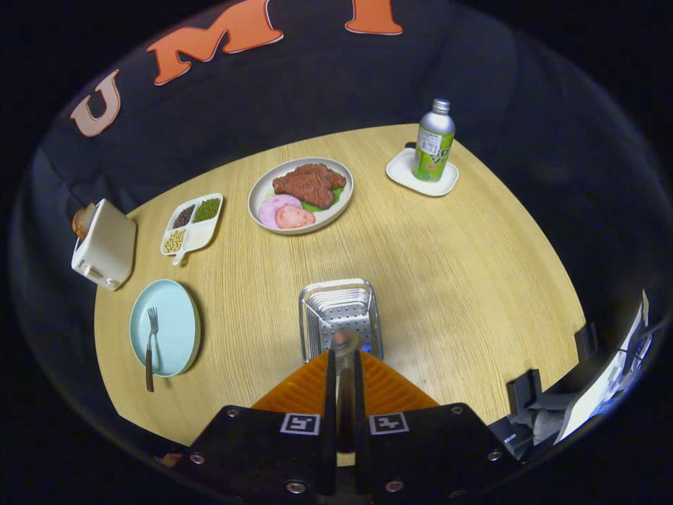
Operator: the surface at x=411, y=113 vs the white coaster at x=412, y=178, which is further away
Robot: surface at x=411, y=113
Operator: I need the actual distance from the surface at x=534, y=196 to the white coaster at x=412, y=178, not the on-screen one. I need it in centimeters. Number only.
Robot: 67.4
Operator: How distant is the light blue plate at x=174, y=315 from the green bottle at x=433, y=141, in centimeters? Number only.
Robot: 56.1
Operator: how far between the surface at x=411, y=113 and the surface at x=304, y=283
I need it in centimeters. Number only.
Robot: 63.4
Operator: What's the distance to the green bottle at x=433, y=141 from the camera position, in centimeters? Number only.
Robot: 31.0
